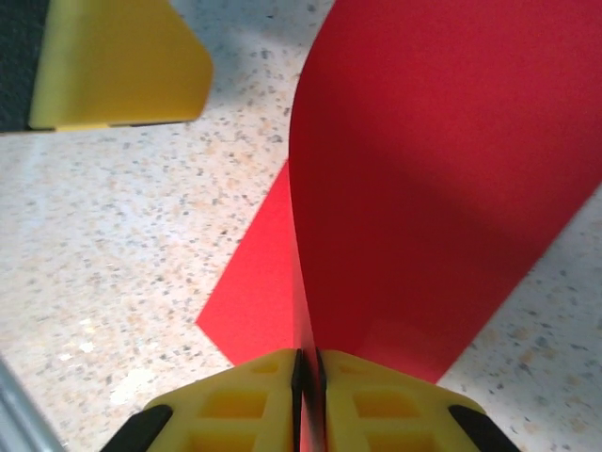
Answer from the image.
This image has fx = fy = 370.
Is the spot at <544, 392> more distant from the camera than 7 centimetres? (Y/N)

Y

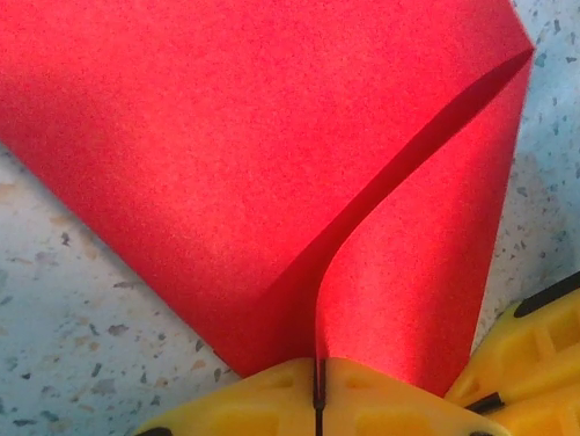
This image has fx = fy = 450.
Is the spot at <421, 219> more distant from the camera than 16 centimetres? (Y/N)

N

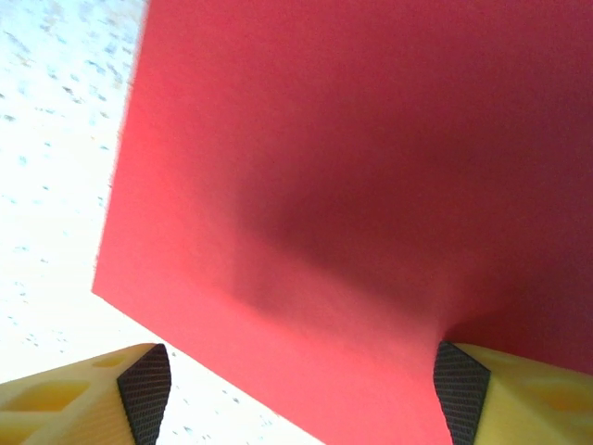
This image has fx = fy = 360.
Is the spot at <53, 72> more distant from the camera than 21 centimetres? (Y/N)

N

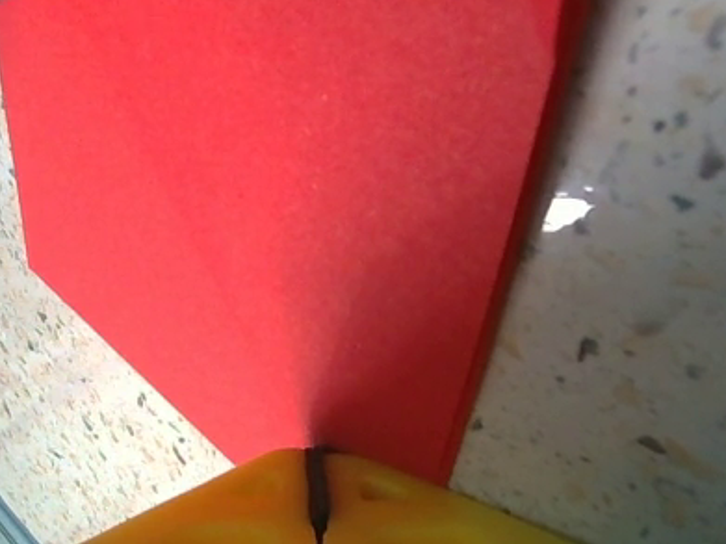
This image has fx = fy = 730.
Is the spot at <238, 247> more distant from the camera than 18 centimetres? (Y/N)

N

